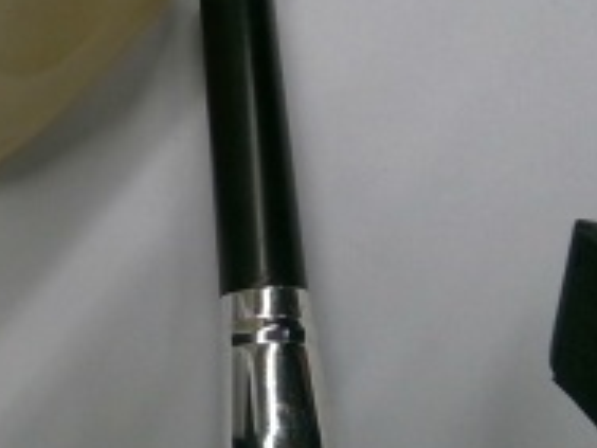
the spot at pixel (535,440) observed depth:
5.4 inches
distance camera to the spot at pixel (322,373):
5.0 inches
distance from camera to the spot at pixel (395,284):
5.7 inches
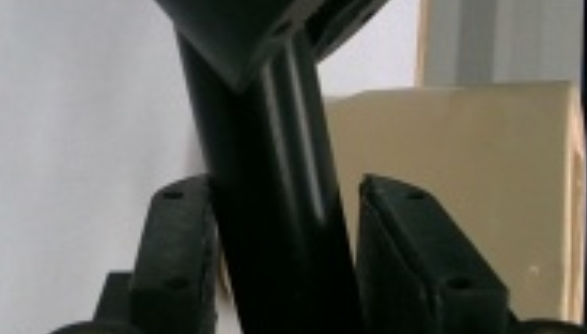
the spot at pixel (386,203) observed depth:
3.5 inches
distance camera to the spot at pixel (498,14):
61.6 inches
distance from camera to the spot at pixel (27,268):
6.3 inches
